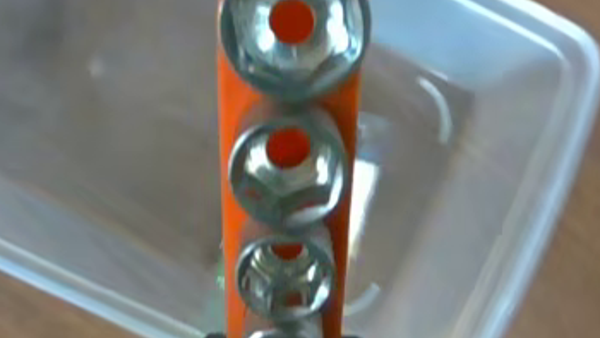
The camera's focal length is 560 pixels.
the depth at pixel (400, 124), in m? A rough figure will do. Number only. 0.33
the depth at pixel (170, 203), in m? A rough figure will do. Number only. 0.31
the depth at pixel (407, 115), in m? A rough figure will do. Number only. 0.33
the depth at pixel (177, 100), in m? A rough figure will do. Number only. 0.31
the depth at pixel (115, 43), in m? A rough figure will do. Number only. 0.31
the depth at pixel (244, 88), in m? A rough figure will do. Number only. 0.07
